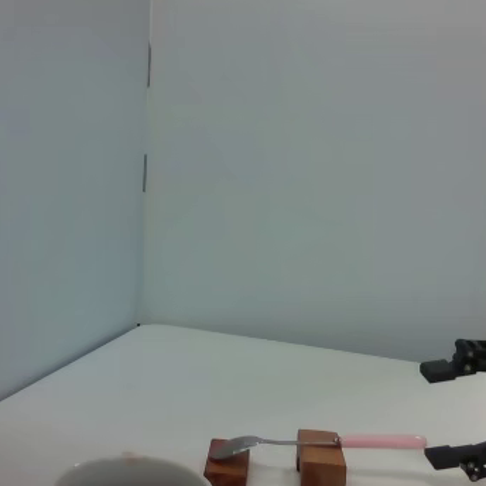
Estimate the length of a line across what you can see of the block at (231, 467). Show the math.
Real size: about 2.9 cm
Edge pixels: (206, 464), (248, 469)
Apparent size = sqrt((248 - 206)^2 + (469 - 464)^2) = 42 px
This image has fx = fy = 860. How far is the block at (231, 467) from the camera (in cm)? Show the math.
Depth = focal length * real size / apparent size = 860 * 2.9 / 42 = 59.4 cm
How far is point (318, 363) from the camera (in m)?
0.919
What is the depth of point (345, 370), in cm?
89.4
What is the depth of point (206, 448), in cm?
68.3
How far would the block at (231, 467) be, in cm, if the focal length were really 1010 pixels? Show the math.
Depth = focal length * real size / apparent size = 1010 * 2.9 / 42 = 69.7 cm
